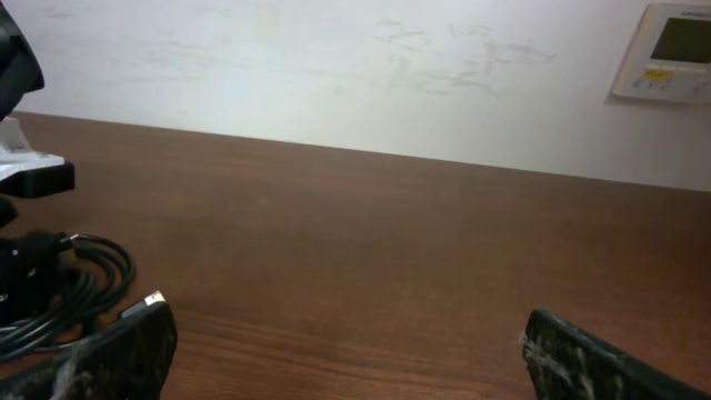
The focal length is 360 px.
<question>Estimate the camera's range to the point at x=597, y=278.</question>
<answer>About 38.5 centimeters</answer>
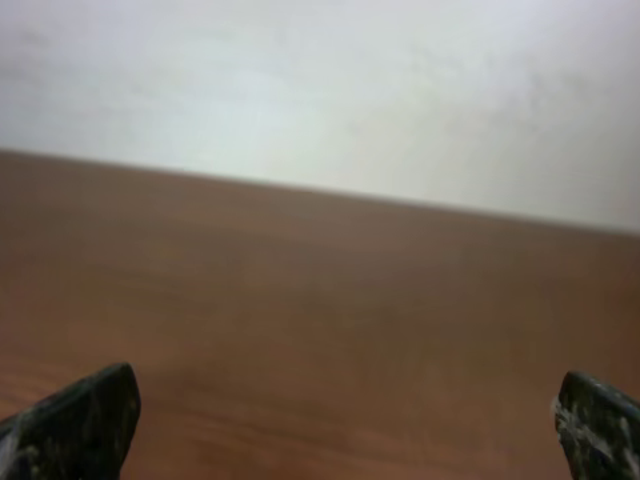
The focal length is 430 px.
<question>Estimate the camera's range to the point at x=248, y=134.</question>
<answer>About 62.3 centimeters</answer>
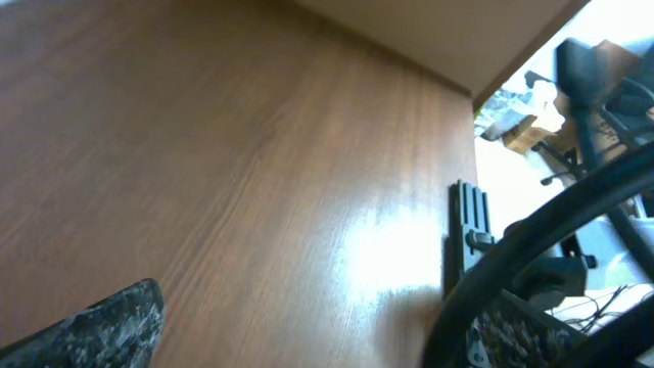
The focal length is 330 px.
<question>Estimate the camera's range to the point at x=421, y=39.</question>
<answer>About 77.1 centimeters</answer>
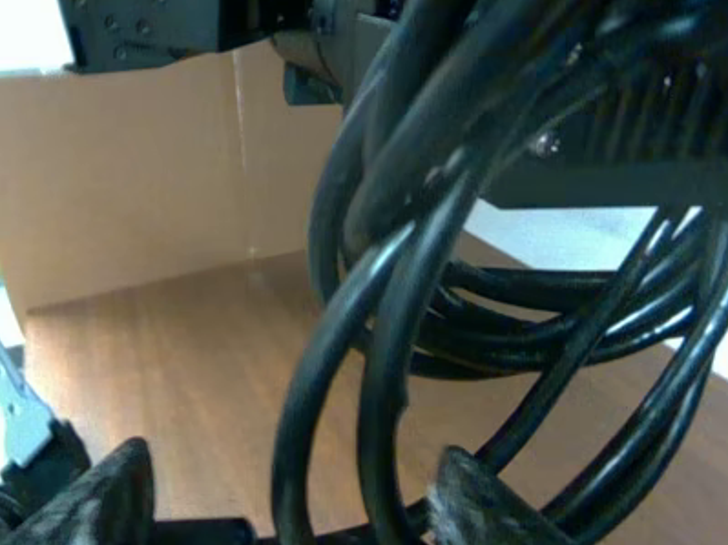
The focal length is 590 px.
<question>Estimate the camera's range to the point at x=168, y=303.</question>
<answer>About 92.9 centimeters</answer>
